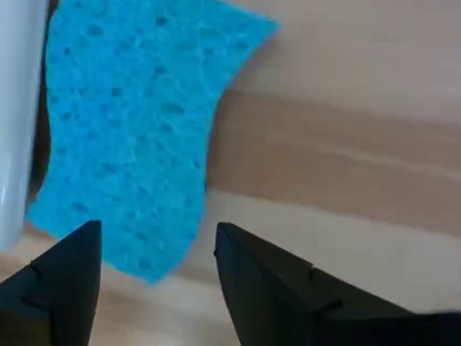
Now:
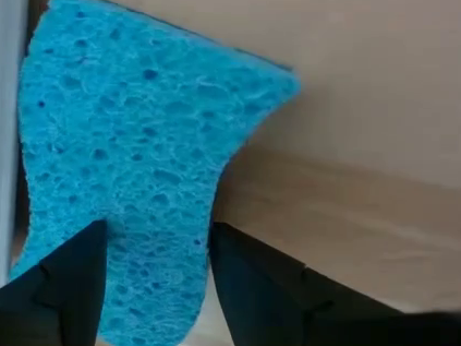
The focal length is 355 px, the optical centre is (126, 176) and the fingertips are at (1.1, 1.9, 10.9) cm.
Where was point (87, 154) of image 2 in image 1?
[105, 93]
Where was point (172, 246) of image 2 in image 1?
[175, 169]
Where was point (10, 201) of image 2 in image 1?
[31, 142]
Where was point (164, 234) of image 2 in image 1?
[168, 159]
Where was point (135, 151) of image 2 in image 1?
[147, 87]
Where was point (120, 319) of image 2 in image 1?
[128, 244]
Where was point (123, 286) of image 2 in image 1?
[131, 212]
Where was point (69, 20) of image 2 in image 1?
out of view
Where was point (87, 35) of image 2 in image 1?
out of view
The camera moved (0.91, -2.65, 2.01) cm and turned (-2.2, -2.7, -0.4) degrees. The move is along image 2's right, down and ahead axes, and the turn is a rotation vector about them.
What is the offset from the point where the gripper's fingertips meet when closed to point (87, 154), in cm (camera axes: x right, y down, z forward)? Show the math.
Same point in image 1: (105, 93)
Lens distortion: small
Without the rotation = (105, 93) rotated by (2.2, 2.7, 0.4) degrees = (122, 79)
Disparity in y = 79 − 154 = -75 px
Pixels from centre = 79 − 176 = -97 px
Depth = (focal length × move down − pixels from centre × move ahead) / disparity = (355 × (-2.65) − (-97) × 2.01) / (-75) = (-940.75 − (-194.97)) / (-75) = -745.78 / (-75) = 9.9 cm
Right of the camera = (x − centre x) × depth / focal length = (87 − 126) × 9.9 / 355 = -1.1 cm
Down from the camera = (y − centre y) × depth / focal length = (154 − 176) × 9.9 / 355 = -0.6 cm
From the fingertips = (right, down, depth) − fingertips = (-1.1, -0.6, 9.9) − (1.1, 1.9, 10.9) = (-2.2, -2.5, -1.0) cm
Would closing now pinch that exact spot? no
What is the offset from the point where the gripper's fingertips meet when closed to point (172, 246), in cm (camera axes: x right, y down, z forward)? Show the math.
Same point in image 1: (175, 169)
Lens distortion: small
Without the rotation = (175, 169) rotated by (2.2, 2.7, 0.4) degrees = (192, 156)
Disparity in y = 156 − 246 = -90 px
Pixels from centre = 156 − 176 = -20 px
Depth = (focal length × move down − pixels from centre × move ahead) / disparity = (355 × (-2.65) − (-20) × 2.01) / (-90) = (-940.75 − (-40.2)) / (-90) = -900.55 / (-90) = 10.0 cm
Right of the camera = (x − centre x) × depth / focal length = (172 − 126) × 10.0 / 355 = 1.3 cm
Down from the camera = (y − centre y) × depth / focal length = (246 − 176) × 10.0 / 355 = 2.0 cm
From the fingertips = (right, down, depth) − fingertips = (1.3, 2.0, 10.0) − (1.1, 1.9, 10.9) = (0.2, 0.1, -0.9) cm
Would closing now pinch that exact spot? yes
